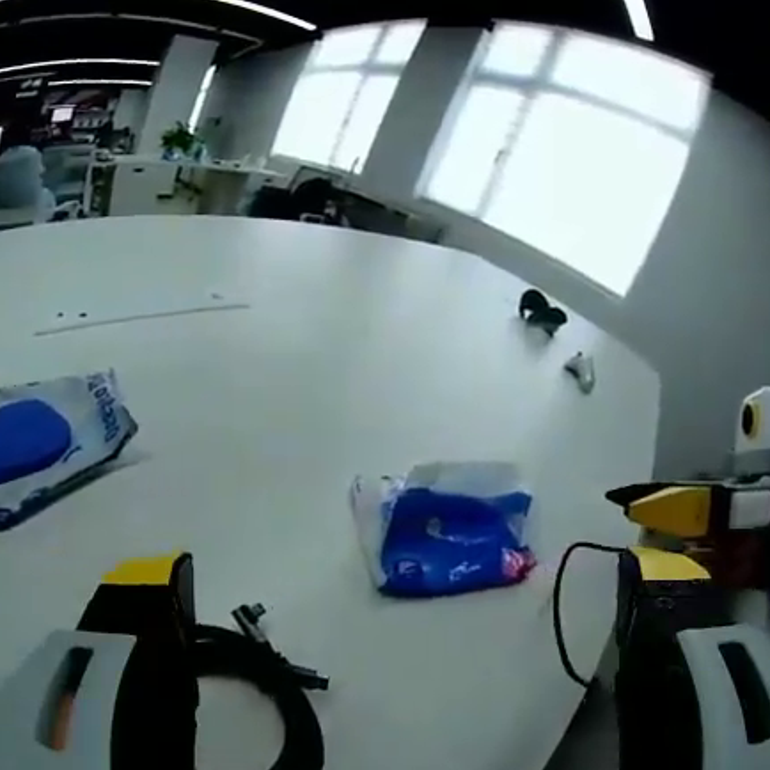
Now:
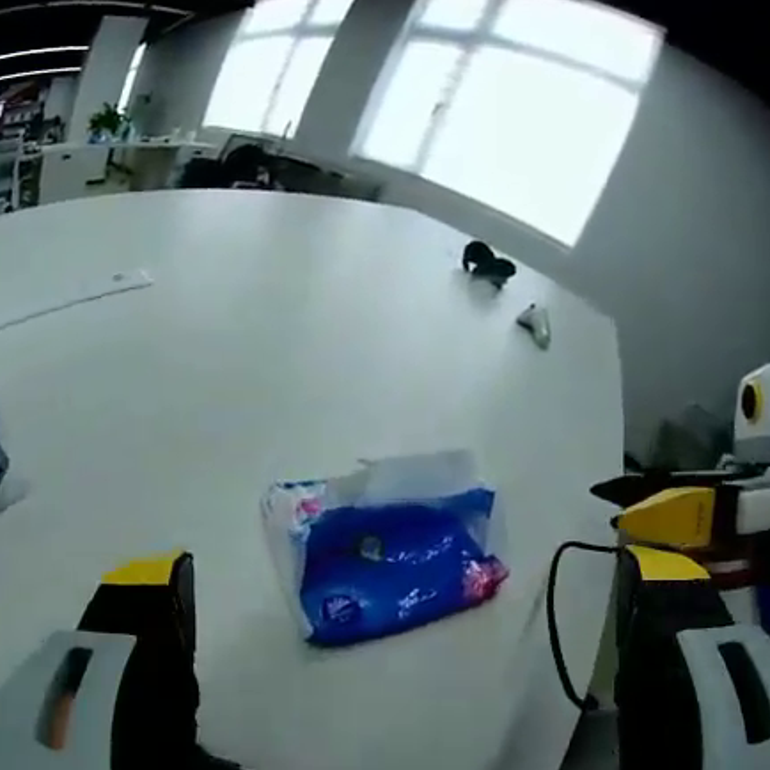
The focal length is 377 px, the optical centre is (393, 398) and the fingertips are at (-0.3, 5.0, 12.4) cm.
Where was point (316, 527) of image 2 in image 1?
[401, 499]
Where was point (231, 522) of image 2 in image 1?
[324, 498]
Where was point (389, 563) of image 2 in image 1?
[446, 540]
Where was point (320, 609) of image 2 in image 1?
[392, 566]
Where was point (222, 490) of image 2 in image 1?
[317, 475]
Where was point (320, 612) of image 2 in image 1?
[392, 569]
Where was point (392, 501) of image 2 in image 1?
[454, 493]
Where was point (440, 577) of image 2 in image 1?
[484, 556]
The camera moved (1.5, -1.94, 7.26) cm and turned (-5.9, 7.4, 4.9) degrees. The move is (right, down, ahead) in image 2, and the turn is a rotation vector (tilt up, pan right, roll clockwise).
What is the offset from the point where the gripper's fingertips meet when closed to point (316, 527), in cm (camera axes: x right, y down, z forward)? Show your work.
In image 1: (401, 499)
Lens distortion: small
Without the rotation = (401, 499) rotated by (5.9, -7.4, -4.9) degrees = (359, 460)
Shift in y = 460 - 527 = -67 px
Pixels from centre = 460 - 398 = 62 px
Depth = (focal length * move down - pixels from centre * move ahead) / shift = (377 * (-1.94) - 62 * 7.26) / (-67) = (-731.38 - 450.12) / (-67) = -1181.5 / (-67) = 17.6 cm
Right of the camera ~ -3.8 cm
Down from the camera ~ 6.4 cm
Offset = (right, down, depth) - fingertips = (-3.8, 6.4, 17.6) - (-0.3, 5.0, 12.4) = (-3.5, 1.4, 5.2) cm
Between the fingers? no
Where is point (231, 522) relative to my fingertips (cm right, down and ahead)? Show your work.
In image 1: (324, 498)
Lens distortion: too large to triangulate
Estimated depth ~ 19.9 cm
Right of the camera ~ -9.6 cm
Down from the camera ~ 7.3 cm
Offset = (right, down, depth) - fingertips = (-9.6, 7.3, 19.9) - (-0.3, 5.0, 12.4) = (-9.3, 2.3, 7.5) cm
Between the fingers? no
